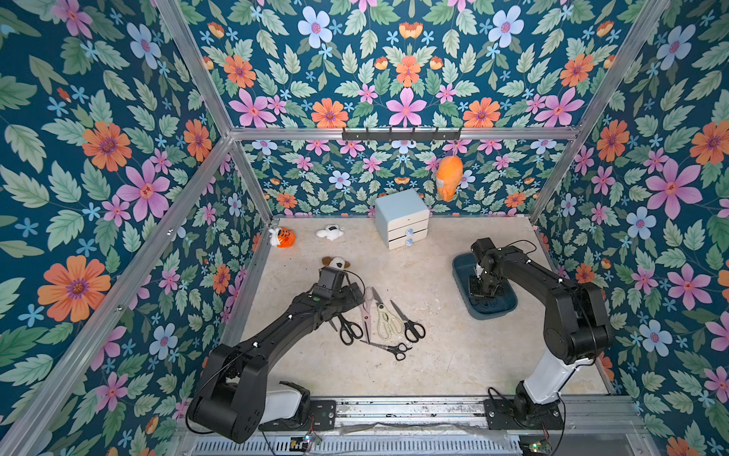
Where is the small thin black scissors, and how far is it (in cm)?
(399, 350), 86.1 cm
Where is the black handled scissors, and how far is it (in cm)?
(414, 331), 90.2 cm
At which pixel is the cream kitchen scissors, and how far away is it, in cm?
(388, 322), 91.6 cm
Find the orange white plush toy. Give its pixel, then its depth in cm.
(281, 237), 108.4 cm
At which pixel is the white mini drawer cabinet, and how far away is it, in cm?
(402, 217), 101.7 cm
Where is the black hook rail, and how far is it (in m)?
(367, 136), 0.936 m
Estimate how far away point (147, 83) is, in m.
0.655
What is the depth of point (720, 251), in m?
0.574
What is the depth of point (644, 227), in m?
0.739
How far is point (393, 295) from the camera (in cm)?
98.5
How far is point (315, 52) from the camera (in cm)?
77.2
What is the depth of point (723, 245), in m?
0.568
